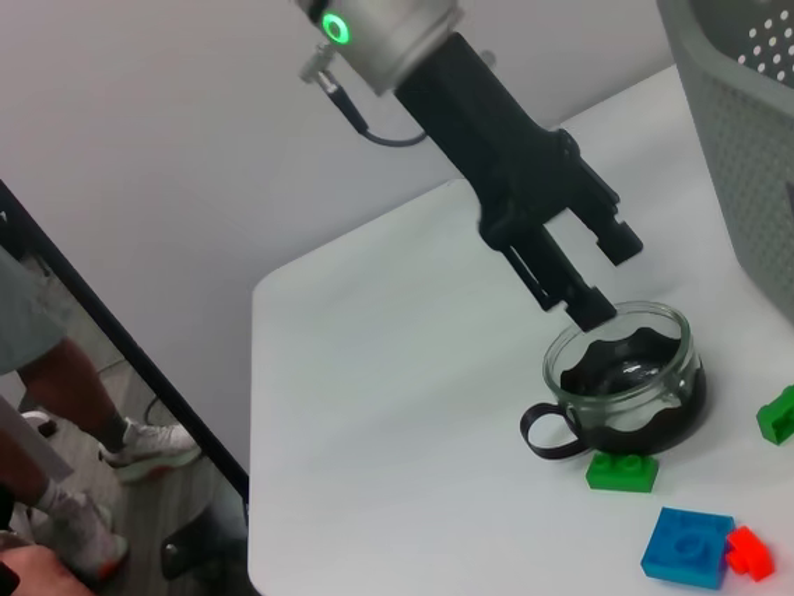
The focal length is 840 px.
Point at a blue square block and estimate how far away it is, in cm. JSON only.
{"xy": [688, 544], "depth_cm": 36.0}
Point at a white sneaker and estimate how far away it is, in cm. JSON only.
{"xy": [154, 451], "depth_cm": 202.9}
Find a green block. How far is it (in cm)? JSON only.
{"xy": [780, 419], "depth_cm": 39.2}
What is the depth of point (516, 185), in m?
0.405
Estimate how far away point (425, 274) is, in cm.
66.9
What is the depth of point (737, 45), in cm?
47.4
